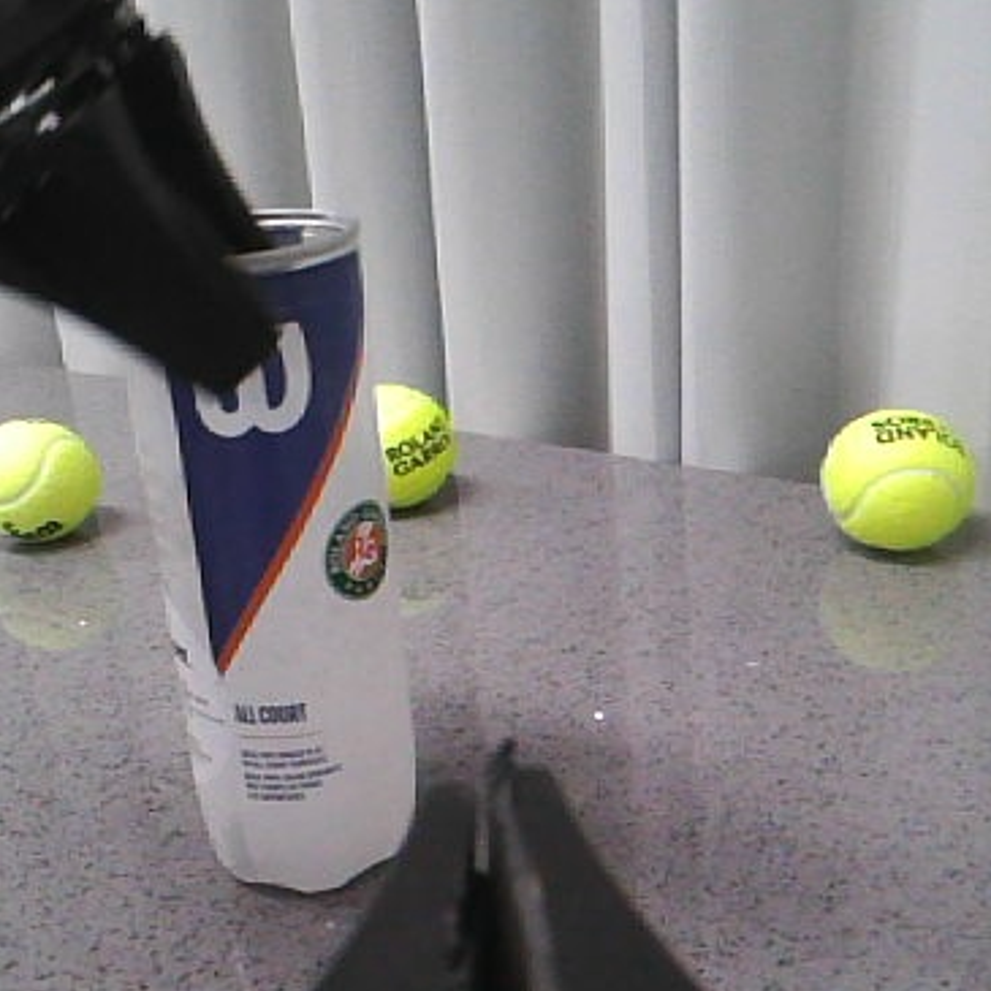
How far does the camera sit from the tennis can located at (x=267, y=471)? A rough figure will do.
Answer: 36 centimetres
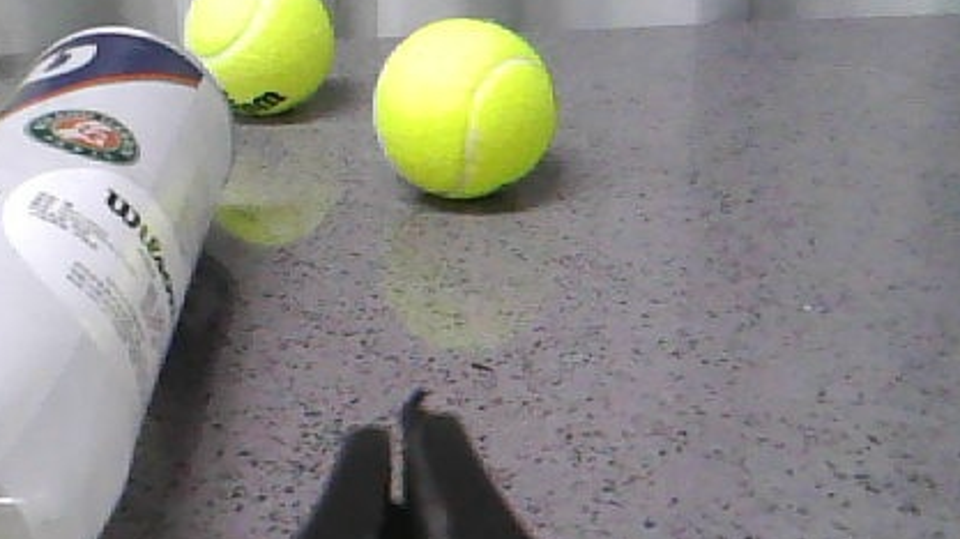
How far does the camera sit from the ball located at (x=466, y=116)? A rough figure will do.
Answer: 39 centimetres
